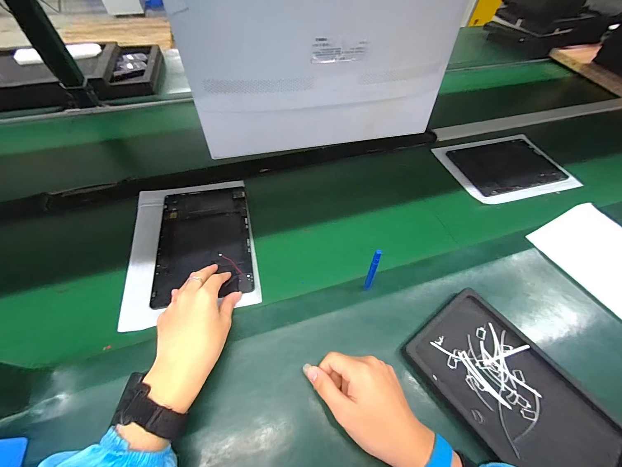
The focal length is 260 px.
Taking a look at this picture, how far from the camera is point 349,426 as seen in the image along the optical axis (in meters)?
0.283

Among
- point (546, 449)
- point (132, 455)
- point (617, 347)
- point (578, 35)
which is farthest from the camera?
point (578, 35)

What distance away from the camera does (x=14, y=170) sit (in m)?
0.698

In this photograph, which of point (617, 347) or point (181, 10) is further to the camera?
point (617, 347)

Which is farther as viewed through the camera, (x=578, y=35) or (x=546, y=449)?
(x=578, y=35)

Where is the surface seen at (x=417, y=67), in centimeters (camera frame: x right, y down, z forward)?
(17.5, -27.2, 43.3)

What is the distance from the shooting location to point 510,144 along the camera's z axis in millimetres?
663

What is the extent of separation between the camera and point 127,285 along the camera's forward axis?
407 mm

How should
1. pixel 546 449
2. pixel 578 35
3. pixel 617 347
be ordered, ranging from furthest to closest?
pixel 578 35, pixel 617 347, pixel 546 449

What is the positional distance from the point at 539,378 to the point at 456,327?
0.107 metres

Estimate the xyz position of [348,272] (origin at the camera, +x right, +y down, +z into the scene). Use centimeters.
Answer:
(6.3, 6.5, 43.8)

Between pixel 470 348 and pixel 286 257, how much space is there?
30.3 centimetres

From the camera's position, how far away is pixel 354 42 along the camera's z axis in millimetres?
368

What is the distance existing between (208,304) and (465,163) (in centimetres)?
62.8

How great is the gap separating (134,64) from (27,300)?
2.307 ft

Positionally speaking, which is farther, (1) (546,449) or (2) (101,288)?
(2) (101,288)

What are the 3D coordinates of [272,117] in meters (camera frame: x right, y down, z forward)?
(-0.066, -0.199, 0.452)

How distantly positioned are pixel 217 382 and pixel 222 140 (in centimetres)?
37.1

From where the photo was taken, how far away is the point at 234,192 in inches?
20.99

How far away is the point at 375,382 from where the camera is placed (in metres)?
0.290

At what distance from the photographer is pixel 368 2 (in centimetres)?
33.8

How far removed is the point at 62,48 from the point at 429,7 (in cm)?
76.6

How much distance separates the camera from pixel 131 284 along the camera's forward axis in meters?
0.408
